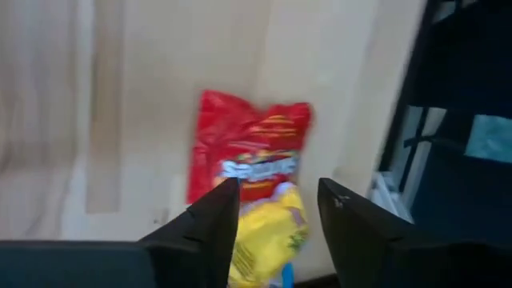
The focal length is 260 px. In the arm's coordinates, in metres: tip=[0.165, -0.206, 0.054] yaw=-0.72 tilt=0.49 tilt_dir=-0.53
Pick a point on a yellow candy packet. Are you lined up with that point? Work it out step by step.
Yellow candy packet: at (273, 232)
Going straight down, the gripper lands at: (230, 156)
Offset right in the image ≈ 0.027 m
Offset up in the image ≈ -0.058 m
Image right, in the arm's axes = (cos(yaw), sin(yaw)) = (cos(-0.72), sin(-0.72)) = (0.752, -0.659)
Image up, in the arm's axes = (-sin(yaw), cos(yaw)) = (0.659, 0.752)
Move = offset right × image right + offset up × image up = 0.027 × (0.752, -0.659) + (-0.058) × (0.659, 0.752) = (-0.018, -0.061) m
Goal = tip + move = (0.165, -0.206) + (-0.018, -0.061) = (0.147, -0.267) m
Length of the move = √((-0.018)² + (-0.061)²) = 0.064 m
Lined up (within 0.02 m)? 0.064 ≥ 0.02, so no
